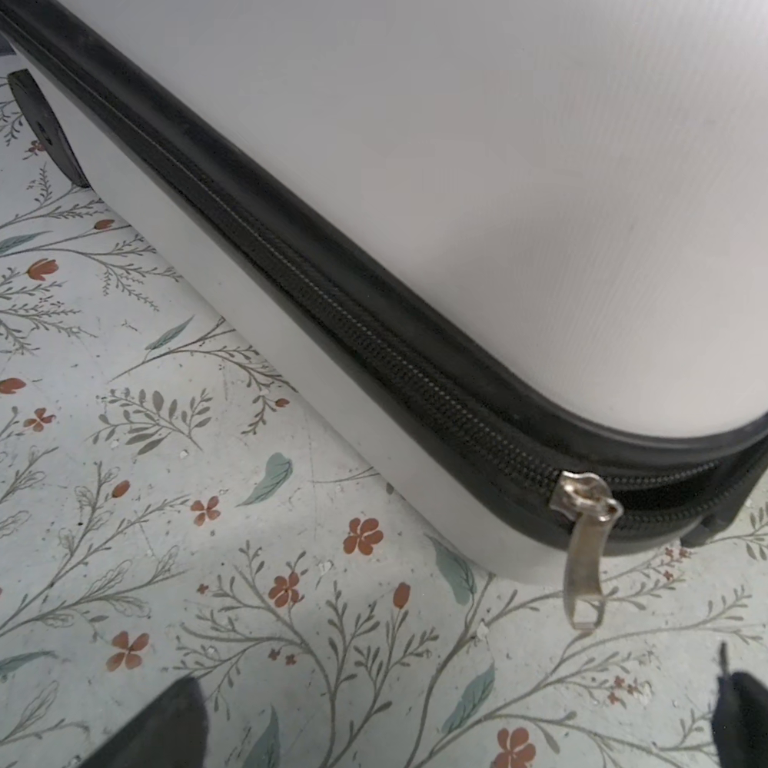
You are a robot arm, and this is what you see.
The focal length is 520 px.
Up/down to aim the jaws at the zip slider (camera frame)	up
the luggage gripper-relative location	right by 15 mm / up by 79 mm / forward by 29 mm
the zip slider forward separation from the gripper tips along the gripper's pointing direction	33 mm
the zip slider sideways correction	right by 28 mm
